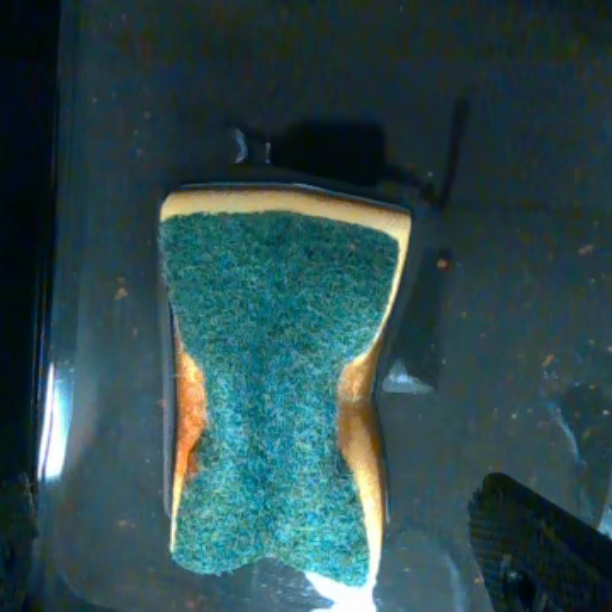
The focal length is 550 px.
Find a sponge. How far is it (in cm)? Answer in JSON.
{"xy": [279, 255], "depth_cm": 11.1}
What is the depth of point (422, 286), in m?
0.14
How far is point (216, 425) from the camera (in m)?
0.12
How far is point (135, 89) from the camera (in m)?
0.14
